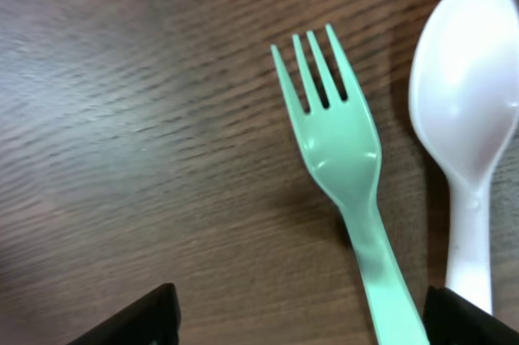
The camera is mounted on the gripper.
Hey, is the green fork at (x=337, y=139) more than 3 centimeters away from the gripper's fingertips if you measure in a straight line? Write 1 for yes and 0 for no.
1
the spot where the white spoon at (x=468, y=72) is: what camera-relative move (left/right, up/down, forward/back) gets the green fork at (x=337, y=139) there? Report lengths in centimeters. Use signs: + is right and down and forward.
(3.6, -1.8, -1.2)
